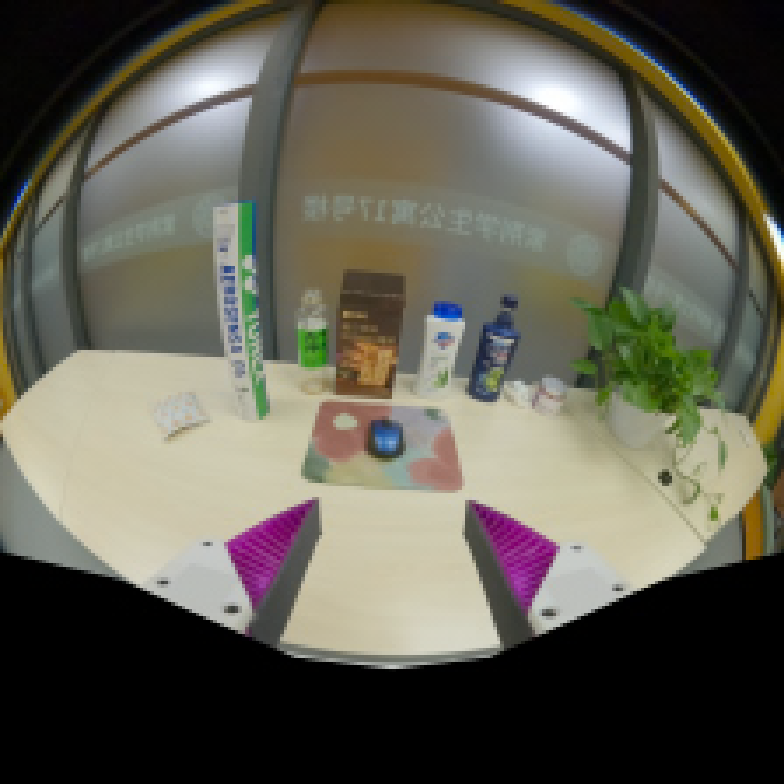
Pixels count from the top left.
Operator: To narrow the gap between the potted plant and the small bottle at [498, 337] by nudging only the small bottle at [498, 337], which side of the small bottle at [498, 337] do you touch, right or left, in the camera's view? Format: JSON
Robot: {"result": "left"}
Operator: Suppose the potted plant and a cup placed at the exact middle of the image trade positions. Which way does the potted plant travel, left or right? Format: JSON
Robot: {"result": "left"}
